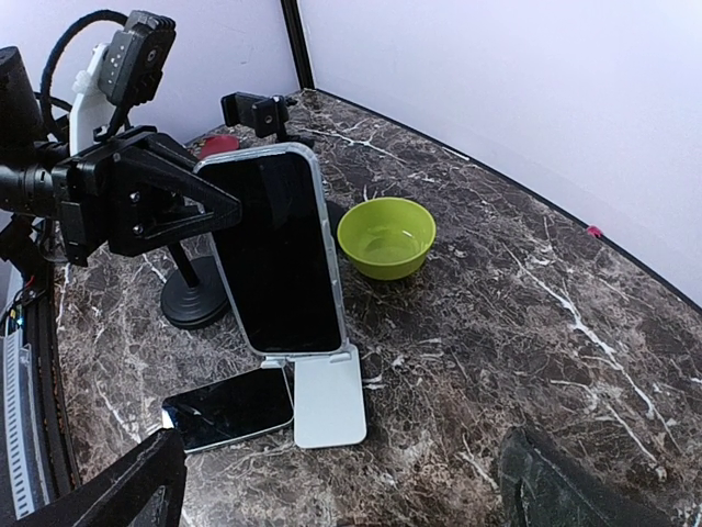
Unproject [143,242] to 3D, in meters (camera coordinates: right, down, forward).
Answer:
(-0.118, -0.014, 0.204)

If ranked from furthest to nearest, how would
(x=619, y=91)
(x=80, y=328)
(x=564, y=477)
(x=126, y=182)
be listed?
(x=80, y=328) > (x=619, y=91) > (x=126, y=182) > (x=564, y=477)

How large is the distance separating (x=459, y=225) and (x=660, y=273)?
30.4 cm

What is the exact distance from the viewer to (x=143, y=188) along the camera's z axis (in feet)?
0.639

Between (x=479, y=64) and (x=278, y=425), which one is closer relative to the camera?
(x=278, y=425)

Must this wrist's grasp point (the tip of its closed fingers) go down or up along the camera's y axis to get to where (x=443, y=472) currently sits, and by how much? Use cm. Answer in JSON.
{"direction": "down", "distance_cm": 13.1}

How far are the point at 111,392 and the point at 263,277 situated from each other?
30.8 centimetres

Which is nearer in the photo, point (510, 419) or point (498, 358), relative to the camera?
point (510, 419)

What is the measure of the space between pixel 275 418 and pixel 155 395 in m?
0.155

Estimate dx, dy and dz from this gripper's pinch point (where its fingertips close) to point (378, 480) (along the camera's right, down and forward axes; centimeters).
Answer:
(3.3, 13.7, 20.0)

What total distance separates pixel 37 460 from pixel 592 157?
82.2 cm

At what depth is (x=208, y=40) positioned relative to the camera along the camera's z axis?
0.732m

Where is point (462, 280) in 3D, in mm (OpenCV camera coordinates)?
(143, 18, 425)

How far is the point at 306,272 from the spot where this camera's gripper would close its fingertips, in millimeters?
156

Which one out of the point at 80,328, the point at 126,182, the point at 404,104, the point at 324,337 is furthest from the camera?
the point at 404,104

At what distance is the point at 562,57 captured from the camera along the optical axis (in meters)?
0.372

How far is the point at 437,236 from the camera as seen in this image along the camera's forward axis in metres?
0.478

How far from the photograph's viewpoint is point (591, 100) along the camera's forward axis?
0.371 m

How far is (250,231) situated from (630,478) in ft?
1.287

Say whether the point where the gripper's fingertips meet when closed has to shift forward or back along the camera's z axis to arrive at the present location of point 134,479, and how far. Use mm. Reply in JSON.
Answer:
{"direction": "back", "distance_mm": 26}

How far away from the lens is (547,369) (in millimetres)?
333

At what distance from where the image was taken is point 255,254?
23.6 cm

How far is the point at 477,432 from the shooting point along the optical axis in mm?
307

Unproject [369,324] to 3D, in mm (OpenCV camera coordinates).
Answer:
(31, 65, 406)

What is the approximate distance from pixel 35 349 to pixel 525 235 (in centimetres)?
73.9

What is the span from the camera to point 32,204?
0.195 meters

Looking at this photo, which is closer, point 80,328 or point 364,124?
point 80,328
